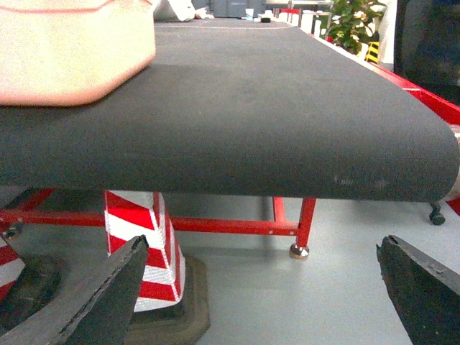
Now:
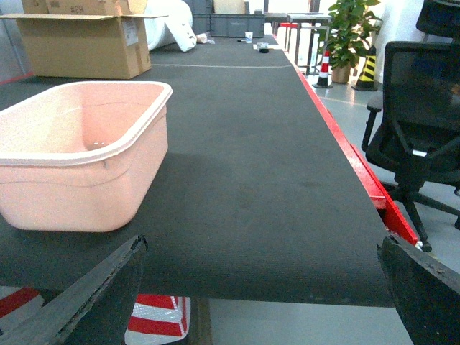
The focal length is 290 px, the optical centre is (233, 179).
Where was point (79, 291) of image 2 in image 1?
on the gripper
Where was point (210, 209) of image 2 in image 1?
[203, 94]
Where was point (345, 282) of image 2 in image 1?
[382, 153]
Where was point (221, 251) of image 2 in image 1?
[215, 122]
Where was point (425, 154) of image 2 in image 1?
hidden
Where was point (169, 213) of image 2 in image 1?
[151, 95]
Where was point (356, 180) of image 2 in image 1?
[381, 78]
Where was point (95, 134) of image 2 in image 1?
hidden
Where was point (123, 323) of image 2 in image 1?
on the gripper
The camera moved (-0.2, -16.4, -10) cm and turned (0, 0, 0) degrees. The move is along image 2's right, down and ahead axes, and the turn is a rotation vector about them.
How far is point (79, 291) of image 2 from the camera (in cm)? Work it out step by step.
Same point in image 1: it moves with the camera, so can't triangulate
Estimated depth ~ 7.2 cm
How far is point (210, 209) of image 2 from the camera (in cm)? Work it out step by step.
Same point in image 1: (203, 94)
Lens distortion: small
Corrected for the turn = (203, 94) rotated by (0, 0, 0) degrees = (203, 94)
Parallax in y = 94 - 209 = -115 px
Pixels from centre = 94 - 179 = -85 px
Depth = (focal length * move down - pixels from centre * move ahead) / parallax = (290 * (-16.4) - (-85) * (-10)) / (-115) = (-4756 - 850) / (-115) = -5606 / (-115) = 48.7 cm
